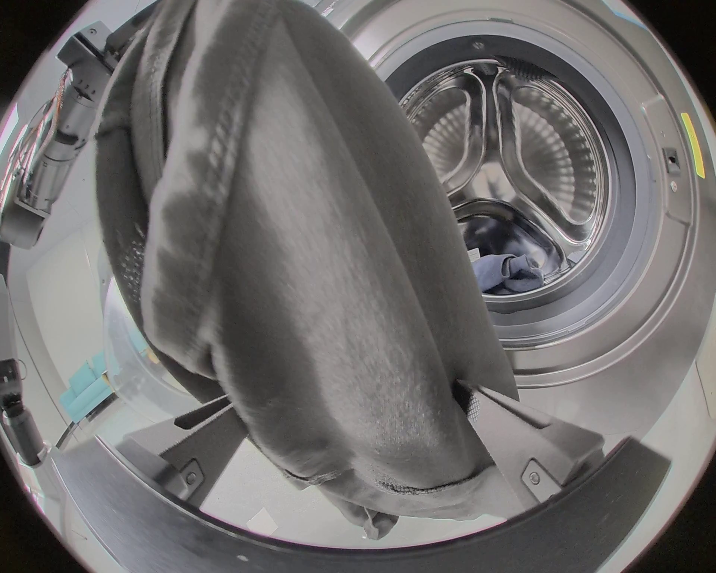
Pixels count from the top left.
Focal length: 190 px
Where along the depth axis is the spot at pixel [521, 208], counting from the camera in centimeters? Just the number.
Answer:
30.9
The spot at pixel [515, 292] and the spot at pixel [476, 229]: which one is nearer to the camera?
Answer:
spot at pixel [515, 292]
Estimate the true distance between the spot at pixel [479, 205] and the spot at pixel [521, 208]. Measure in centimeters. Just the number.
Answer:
9.3
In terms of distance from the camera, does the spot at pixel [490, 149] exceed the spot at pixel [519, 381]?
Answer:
Yes.
